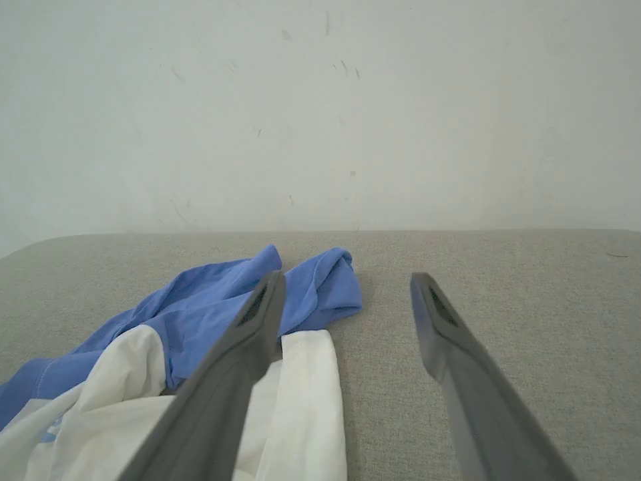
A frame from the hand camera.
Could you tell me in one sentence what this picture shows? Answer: Two dark gripper fingers reach over a flat grey-brown surface where blue and white fabric lies crumpled on the left, with a pale, lightly marked wall behind.
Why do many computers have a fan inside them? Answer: The fan moves air through the computer to carry heat away from parts like the processor.
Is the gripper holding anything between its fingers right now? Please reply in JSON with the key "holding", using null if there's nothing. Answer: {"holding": null}
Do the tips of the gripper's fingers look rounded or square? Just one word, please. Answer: Rounded
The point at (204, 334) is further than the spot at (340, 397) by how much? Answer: 0.049 meters.
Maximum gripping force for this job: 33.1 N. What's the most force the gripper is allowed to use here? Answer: The gripper may use at most 33.1 N of force.
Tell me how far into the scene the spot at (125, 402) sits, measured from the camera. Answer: 0.240 meters.
